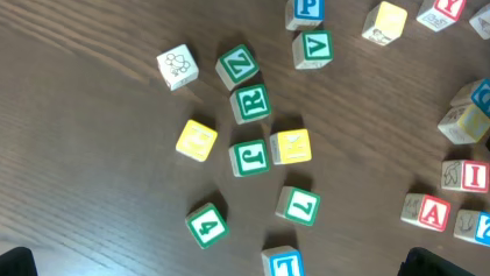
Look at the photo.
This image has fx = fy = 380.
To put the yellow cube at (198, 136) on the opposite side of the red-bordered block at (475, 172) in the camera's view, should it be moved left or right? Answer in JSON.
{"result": "right"}
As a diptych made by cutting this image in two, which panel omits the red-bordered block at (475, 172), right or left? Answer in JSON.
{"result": "left"}
